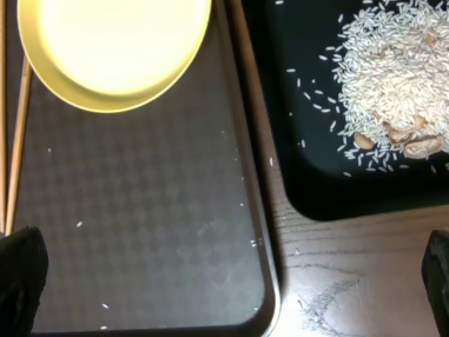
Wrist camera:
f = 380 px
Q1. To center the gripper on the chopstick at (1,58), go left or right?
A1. left

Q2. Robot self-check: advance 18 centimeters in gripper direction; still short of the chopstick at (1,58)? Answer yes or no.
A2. Yes

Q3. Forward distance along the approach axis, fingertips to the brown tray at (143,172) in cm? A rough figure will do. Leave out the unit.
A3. 22

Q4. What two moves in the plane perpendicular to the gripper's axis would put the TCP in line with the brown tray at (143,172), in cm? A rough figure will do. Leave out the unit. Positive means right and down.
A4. [-8, 11]

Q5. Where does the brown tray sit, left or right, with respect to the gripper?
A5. left

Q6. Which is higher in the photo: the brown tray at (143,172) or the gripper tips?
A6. The brown tray at (143,172)

